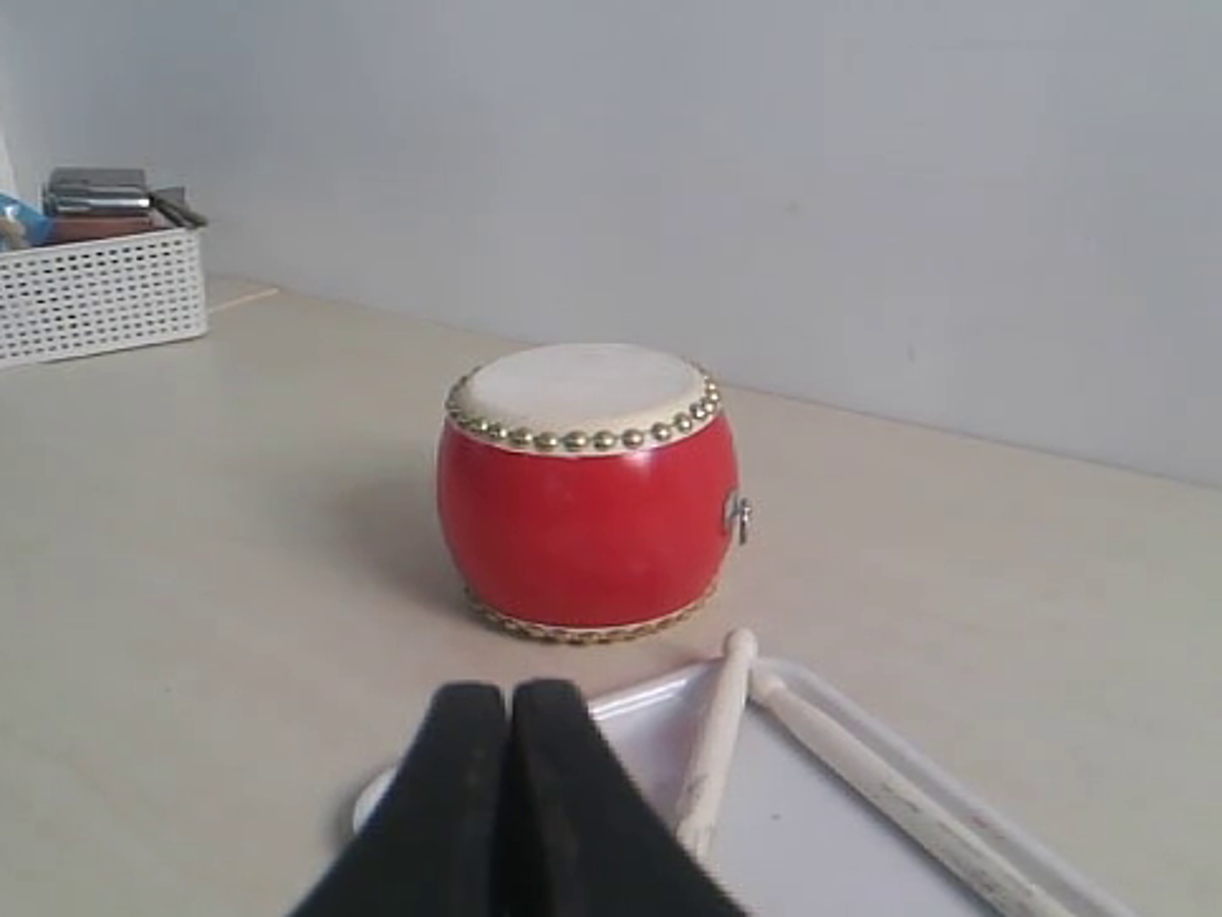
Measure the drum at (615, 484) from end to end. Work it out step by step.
Physical size: about 13.4 cm
Endpoints: (442, 528), (734, 455)
Apparent size = sqrt((734 - 442)^2 + (528 - 455)^2) = 301 px
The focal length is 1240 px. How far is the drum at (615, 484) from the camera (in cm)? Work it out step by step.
Distance from the camera = focal length * physical size / apparent size = 1240 * 13.4 / 301 = 55.2 cm
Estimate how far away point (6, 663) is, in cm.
57.8
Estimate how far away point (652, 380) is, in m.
0.556
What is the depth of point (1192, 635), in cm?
53.1
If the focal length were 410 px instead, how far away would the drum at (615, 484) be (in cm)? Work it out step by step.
Distance from the camera = focal length * physical size / apparent size = 410 * 13.4 / 301 = 18.3 cm
